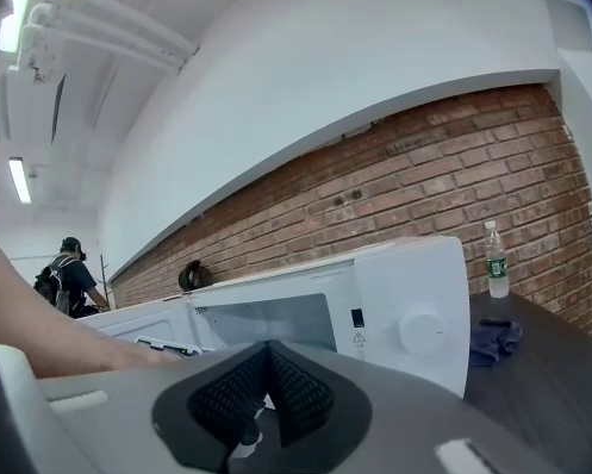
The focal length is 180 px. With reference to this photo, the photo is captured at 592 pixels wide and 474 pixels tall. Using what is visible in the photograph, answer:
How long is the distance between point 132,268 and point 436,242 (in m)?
2.80

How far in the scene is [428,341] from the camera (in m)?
0.12

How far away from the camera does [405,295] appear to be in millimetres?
144

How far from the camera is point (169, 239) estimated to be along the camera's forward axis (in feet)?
4.13

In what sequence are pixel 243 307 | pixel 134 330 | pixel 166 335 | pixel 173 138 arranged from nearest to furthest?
pixel 134 330, pixel 166 335, pixel 243 307, pixel 173 138

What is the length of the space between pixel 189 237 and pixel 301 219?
846mm

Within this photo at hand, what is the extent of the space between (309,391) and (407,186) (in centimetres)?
69.9

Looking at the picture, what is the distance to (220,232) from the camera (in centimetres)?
97.6

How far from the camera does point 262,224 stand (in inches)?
33.26

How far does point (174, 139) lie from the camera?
39.60 inches

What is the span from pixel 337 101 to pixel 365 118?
11.0 centimetres

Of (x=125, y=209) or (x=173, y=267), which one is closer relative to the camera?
(x=173, y=267)

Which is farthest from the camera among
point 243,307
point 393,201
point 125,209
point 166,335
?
point 125,209

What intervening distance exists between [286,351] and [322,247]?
0.64m

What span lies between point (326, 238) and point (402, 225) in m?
0.28

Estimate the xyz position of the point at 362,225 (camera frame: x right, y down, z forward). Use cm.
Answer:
(24.5, -4.3, 65.3)

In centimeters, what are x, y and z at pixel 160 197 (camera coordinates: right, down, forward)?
(-97.2, -31.4, 108.6)

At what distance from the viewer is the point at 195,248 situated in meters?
1.09

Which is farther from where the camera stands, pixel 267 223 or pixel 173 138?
pixel 173 138

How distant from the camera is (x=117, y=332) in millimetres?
185

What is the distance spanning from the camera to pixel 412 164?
0.58 m

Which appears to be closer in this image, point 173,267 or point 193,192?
point 193,192

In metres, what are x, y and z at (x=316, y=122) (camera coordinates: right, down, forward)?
(0.079, -0.406, 0.592)
